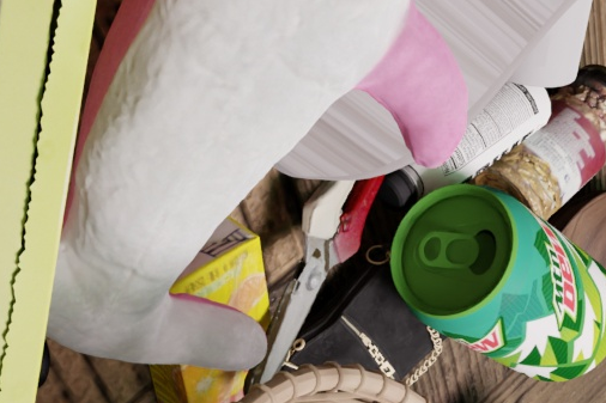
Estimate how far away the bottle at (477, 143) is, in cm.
62.3
